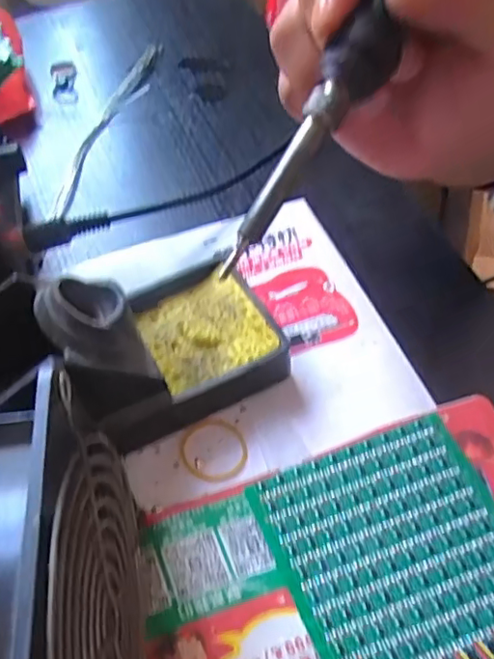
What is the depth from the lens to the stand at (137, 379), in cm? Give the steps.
Edge pixels: (83, 405), (265, 307)
Physical size parallel to the image plane ≈ 9.5 cm
Apparent size = √((265 − 83)² + (405 − 307)²) = 207 px
Focal length ≈ 590 px
Depth = focal length × physical size ÷ apparent size = 590 × 9.5 ÷ 207 = 27.1 cm
